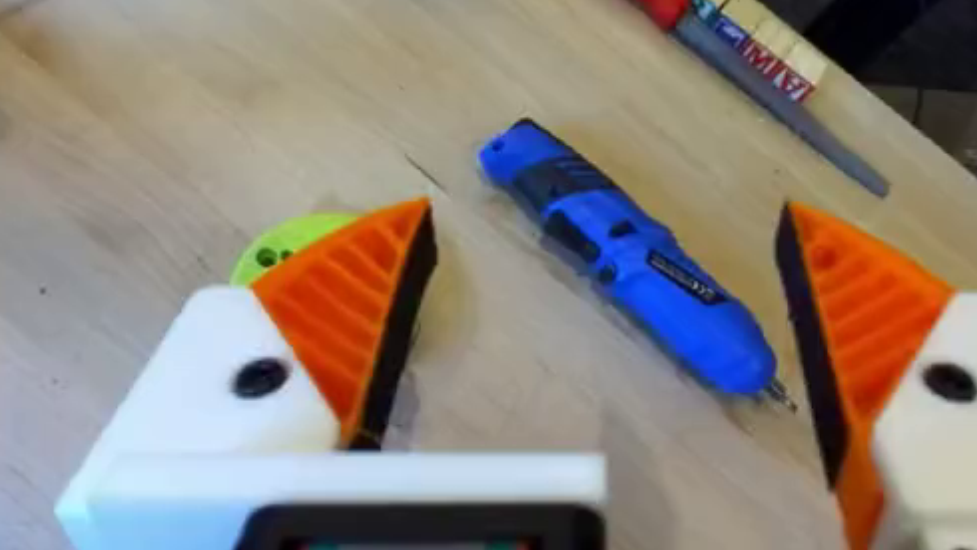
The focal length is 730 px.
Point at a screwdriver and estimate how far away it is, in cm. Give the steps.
Pixel: (627, 250)
Opposite edges: (498, 135), (784, 399)
Span in the image = sqrt((784 - 498)^2 + (399 - 135)^2) = 389 px
Physical span: about 22.9 cm
Distance = focal length * physical span / span in the image = 730 * 22.9 / 389 = 43.0 cm
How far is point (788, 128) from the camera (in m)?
0.545
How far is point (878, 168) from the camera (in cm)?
56.0
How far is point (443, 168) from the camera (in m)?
0.426
